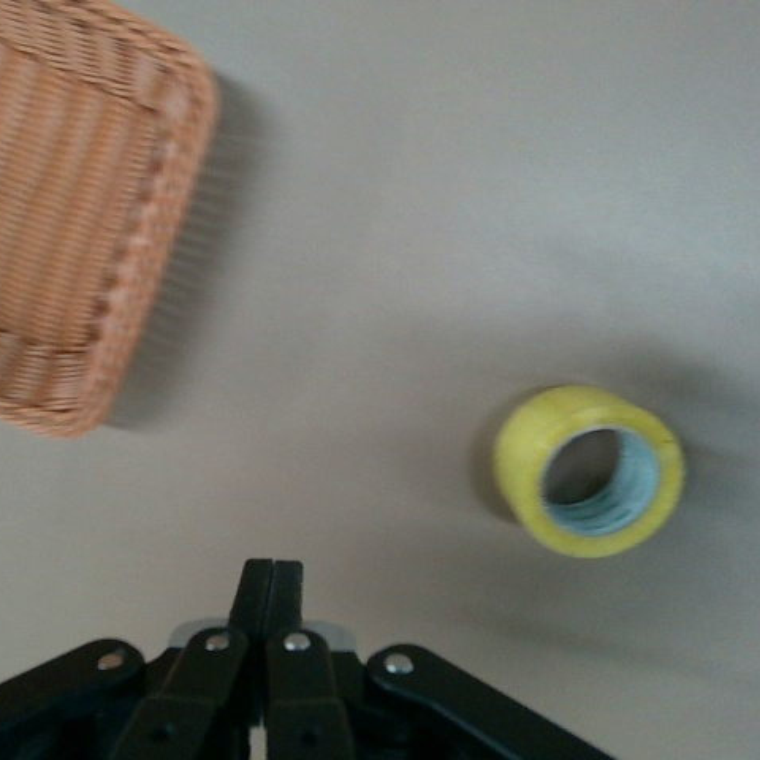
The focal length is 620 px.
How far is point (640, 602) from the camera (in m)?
0.473
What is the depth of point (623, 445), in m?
0.441
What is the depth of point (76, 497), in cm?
45.7
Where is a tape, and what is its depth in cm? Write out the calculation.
Pixel: (613, 521)
Endpoints: (501, 431), (668, 514)
Apparent size = sqrt((668 - 501)^2 + (514 - 431)^2) = 186 px
Real size: about 12.1 cm
Distance = focal length * real size / apparent size = 620 * 12.1 / 186 = 40.3 cm
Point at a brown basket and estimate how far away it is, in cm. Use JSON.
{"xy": [0, 151], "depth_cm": 39.4}
